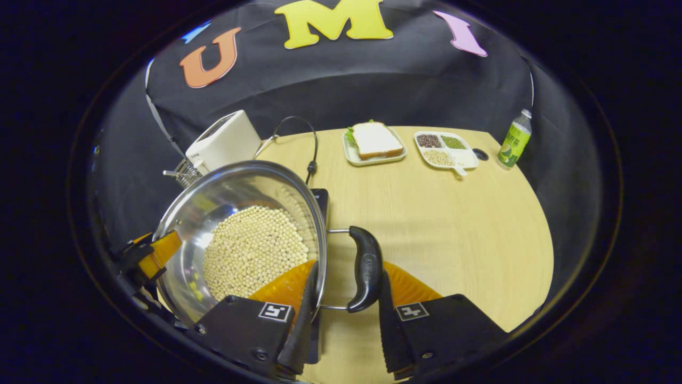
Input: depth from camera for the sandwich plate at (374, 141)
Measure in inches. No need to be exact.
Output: Approximately 15 inches
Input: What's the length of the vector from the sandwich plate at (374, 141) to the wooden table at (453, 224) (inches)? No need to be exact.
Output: Approximately 11 inches
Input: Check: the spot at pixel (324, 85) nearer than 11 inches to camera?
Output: No
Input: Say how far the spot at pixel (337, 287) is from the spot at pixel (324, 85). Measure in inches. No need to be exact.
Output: Approximately 25 inches
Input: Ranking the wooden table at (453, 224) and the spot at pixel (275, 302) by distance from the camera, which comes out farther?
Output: The wooden table at (453, 224)
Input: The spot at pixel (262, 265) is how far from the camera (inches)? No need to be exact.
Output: Approximately 7 inches
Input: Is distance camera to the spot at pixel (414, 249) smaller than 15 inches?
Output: Yes
